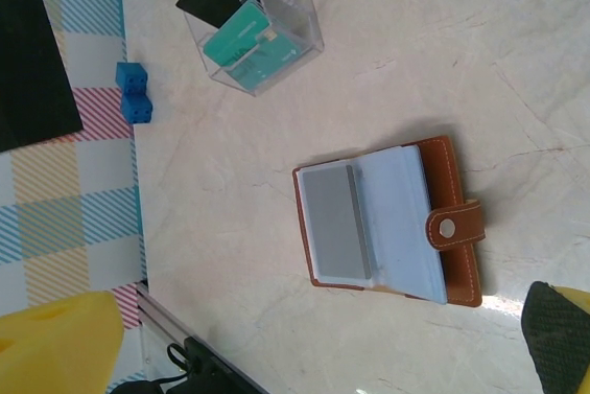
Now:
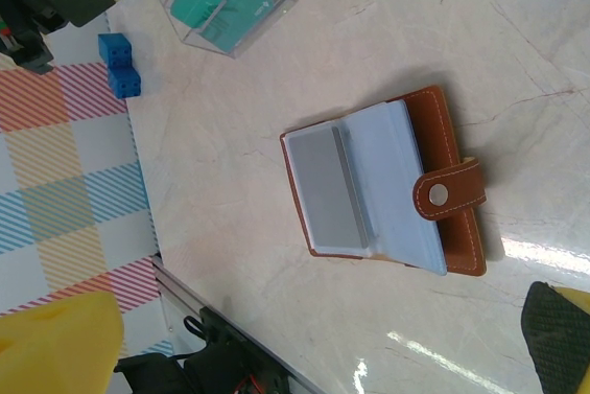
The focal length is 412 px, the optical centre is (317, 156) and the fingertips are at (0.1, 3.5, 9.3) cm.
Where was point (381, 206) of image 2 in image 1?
[387, 240]
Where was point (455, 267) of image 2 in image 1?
[454, 298]
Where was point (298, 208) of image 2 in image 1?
[304, 239]
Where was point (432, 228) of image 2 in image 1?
[436, 260]
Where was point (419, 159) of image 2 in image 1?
[428, 198]
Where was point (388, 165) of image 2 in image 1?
[398, 202]
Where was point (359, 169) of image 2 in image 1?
[369, 205]
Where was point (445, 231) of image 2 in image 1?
[447, 265]
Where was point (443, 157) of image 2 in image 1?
[448, 197]
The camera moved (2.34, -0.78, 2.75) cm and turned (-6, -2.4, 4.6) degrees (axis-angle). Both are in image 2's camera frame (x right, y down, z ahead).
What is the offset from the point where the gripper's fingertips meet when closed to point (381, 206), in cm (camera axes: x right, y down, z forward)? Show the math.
Match in image 1: (387, 240)
Lens distortion: small
Without the rotation = (387, 240) rotated by (6, 2.4, -4.6) degrees = (408, 190)
Shift in x = 408 - 381 = 27 px
Pixels from centre = 408 - 317 = 91 px
Depth = (focal length × move right - pixels from centre × move ahead) / shift = (412 × 2.34 - 91 × 2.75) / 27 = (964.08 - 250.25) / 27 = 713.83 / 27 = 26.4 cm
Right of the camera = (x - centre x) × depth / focal length = (381 - 317) × 26.4 / 412 = 4.1 cm
Down from the camera = (y - centre y) × depth / focal length = (206 - 156) × 26.4 / 412 = 3.2 cm
Offset = (right, down, depth) - fingertips = (4.1, 3.2, 26.4) - (0.1, 3.5, 9.3) = (4.0, -0.3, 17.1) cm
Would closing now pinch that exact spot? no
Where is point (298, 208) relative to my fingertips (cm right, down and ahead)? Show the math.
Match in image 1: (304, 239)
Lens distortion: small
Without the rotation = (304, 239) rotated by (6, 2.4, -4.6) degrees = (326, 195)
Shift in x = 326 - 298 = 28 px
Pixels from centre = 326 - 317 = 9 px
Depth = (focal length × move right - pixels from centre × move ahead) / shift = (412 × 2.34 - 9 × 2.75) / 28 = (964.08 - 24.75) / 28 = 939.33 / 28 = 33.5 cm
Right of the camera = (x - centre x) × depth / focal length = (298 - 317) × 33.5 / 412 = -1.5 cm
Down from the camera = (y - centre y) × depth / focal length = (208 - 156) × 33.5 / 412 = 4.2 cm
Offset = (right, down, depth) - fingertips = (-1.5, 4.2, 33.5) - (0.1, 3.5, 9.3) = (-1.6, 0.7, 24.2) cm
Would closing now pinch that exact spot? no
